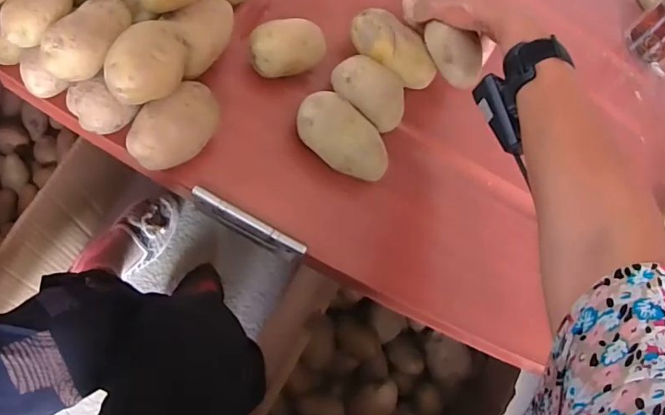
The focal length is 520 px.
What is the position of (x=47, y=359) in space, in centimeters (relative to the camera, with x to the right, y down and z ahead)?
(-21.1, 12.4, 34.3)

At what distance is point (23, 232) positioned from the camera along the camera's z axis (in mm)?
517

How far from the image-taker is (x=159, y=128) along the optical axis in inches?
14.93

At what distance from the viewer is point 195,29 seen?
404 mm

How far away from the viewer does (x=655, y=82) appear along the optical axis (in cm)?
65.8

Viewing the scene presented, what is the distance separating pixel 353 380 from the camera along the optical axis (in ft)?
2.286

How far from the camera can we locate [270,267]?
0.832 metres

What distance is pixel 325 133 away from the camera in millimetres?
434

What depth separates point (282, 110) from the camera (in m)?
0.474

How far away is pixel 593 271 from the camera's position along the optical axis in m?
0.283
